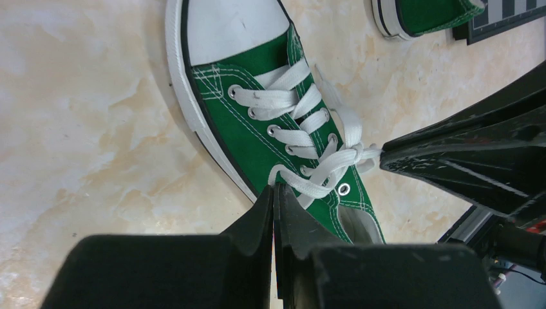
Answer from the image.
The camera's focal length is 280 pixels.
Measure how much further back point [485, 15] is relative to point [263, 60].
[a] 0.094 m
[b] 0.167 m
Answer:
[b] 0.167 m
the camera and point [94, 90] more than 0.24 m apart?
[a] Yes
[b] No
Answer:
[b] No
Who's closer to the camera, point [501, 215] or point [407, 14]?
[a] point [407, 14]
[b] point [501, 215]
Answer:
[b] point [501, 215]
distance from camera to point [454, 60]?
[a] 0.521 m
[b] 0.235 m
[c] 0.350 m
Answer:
[c] 0.350 m
